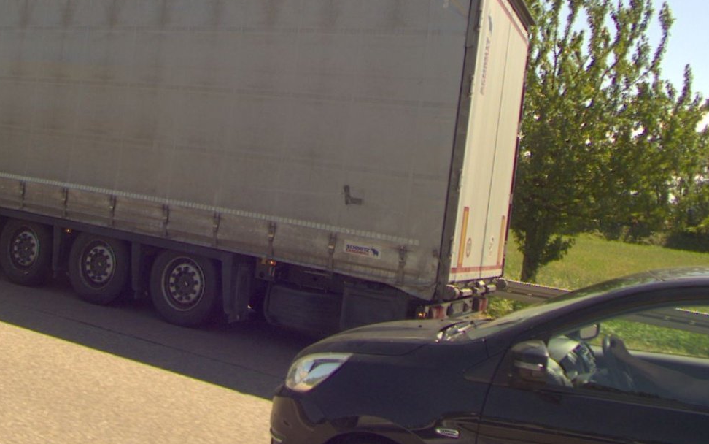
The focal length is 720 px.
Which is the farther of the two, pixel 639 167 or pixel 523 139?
pixel 639 167

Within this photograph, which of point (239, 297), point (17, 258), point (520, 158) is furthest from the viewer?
point (17, 258)

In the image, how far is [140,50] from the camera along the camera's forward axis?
26.8ft

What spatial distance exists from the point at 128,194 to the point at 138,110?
965mm

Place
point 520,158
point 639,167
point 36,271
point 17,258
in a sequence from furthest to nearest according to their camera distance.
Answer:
point 639,167, point 36,271, point 17,258, point 520,158

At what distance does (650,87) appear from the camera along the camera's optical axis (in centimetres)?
1665

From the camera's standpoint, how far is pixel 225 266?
774 cm

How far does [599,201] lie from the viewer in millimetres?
18865

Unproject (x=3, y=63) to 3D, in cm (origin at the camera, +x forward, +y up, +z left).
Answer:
(912, 205, 475)

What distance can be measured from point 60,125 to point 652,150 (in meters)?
13.5

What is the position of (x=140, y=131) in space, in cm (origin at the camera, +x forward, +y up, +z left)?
(820, 103, 252)

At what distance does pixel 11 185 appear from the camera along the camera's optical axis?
353 inches

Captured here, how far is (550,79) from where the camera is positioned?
21.7 feet

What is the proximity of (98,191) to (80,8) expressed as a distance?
2278 millimetres

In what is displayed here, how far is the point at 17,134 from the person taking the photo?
897 cm

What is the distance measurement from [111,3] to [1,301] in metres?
3.67

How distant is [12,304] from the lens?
7.70m

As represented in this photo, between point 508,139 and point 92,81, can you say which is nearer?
point 508,139

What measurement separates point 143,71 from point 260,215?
2326 millimetres

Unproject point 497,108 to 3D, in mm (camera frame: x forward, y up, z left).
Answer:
(6693, 979, -1250)

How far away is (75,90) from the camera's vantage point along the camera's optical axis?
8594 millimetres

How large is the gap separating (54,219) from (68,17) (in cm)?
251
